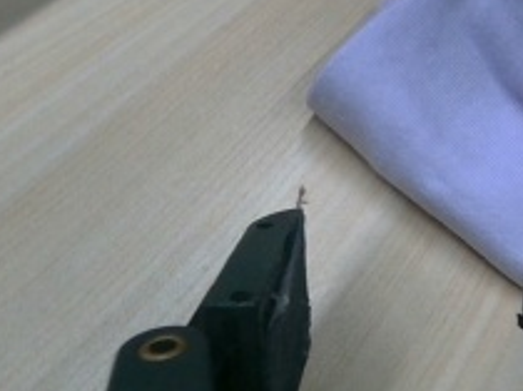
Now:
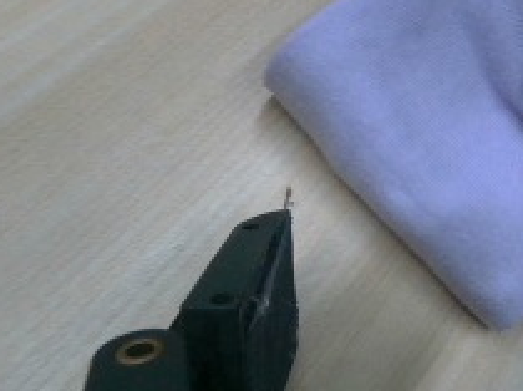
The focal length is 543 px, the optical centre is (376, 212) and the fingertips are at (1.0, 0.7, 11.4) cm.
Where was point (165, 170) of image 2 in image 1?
[189, 201]
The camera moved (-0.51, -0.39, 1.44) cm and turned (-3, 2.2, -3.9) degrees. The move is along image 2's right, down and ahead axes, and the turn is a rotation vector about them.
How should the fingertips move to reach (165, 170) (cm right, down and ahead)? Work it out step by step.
In image 1: (189, 201)
Lens distortion: small
Without the rotation = (189, 201) rotated by (3, -2.2, 3.9) degrees = (167, 159)
Disparity in y = 159 - 170 = -11 px
Pixels from centre = 159 - 212 = -53 px
Depth = (focal length × move down - pixels from centre × move ahead) / disparity = (543 × (-0.39) - (-53) × 1.44) / (-11) = (-211.77 - (-76.32)) / (-11) = -135.45 / (-11) = 12.3 cm
Right of the camera = (x - centre x) × depth / focal length = (165 - 376) × 12.3 / 543 = -4.8 cm
Down from the camera = (y - centre y) × depth / focal length = (170 - 212) × 12.3 / 543 = -1.0 cm
Offset = (right, down, depth) - fingertips = (-4.8, -1.0, 12.3) - (1.0, 0.7, 11.4) = (-5.8, -1.7, 0.9) cm
Would closing now pinch that exact spot? no
